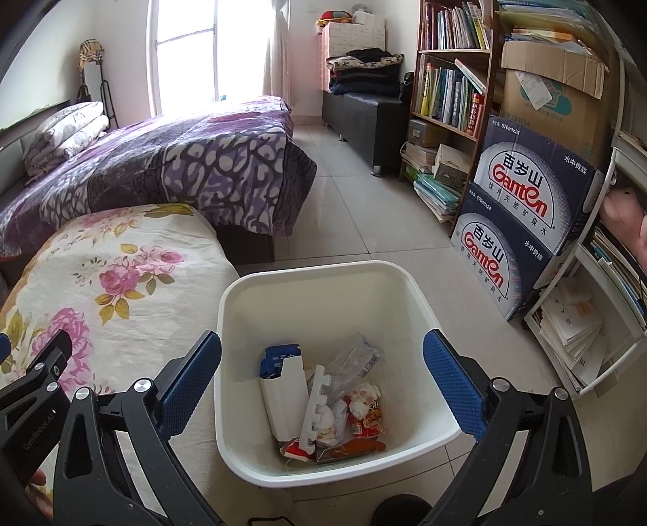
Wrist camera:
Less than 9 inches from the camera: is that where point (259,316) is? No
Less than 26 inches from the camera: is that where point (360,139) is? No
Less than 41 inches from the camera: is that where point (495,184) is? Yes
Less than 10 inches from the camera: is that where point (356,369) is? No
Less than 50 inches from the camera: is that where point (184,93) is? No
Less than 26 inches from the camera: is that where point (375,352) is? Yes
